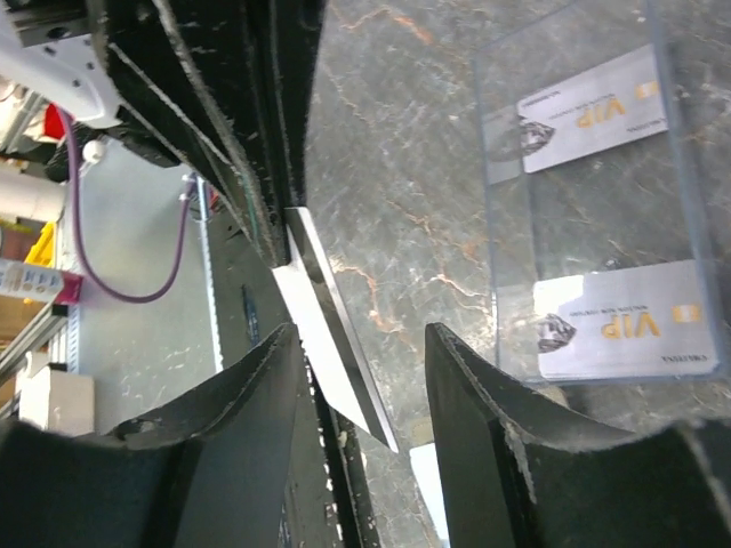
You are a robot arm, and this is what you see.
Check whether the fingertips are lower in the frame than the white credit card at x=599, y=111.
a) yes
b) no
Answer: a)
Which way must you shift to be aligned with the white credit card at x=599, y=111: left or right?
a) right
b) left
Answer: a)
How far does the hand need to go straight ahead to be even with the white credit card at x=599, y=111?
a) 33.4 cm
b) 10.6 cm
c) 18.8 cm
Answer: c)
